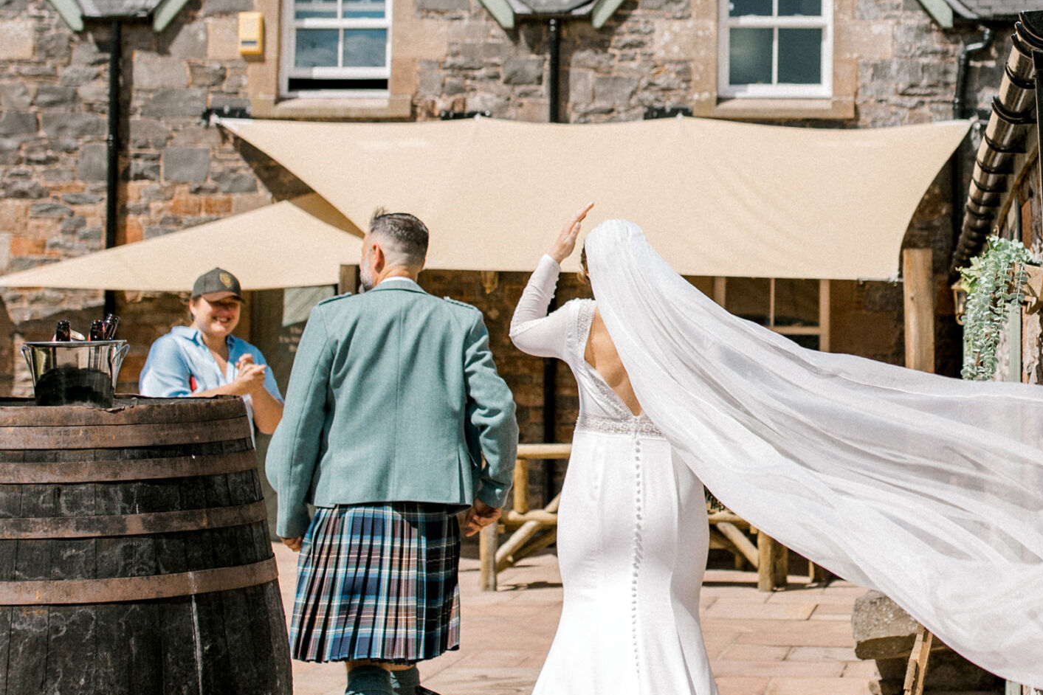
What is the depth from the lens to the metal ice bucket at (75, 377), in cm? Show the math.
Edges: (22, 352), (127, 352)
Actual size across the line of sight ≈ 22.7 cm
Size in pixels = 127 - 22 = 105 px
Focal length ≈ 1600 px
Depth = focal length * actual size / size in pixels = 1600 * 22.7 / 105 = 345.9 cm
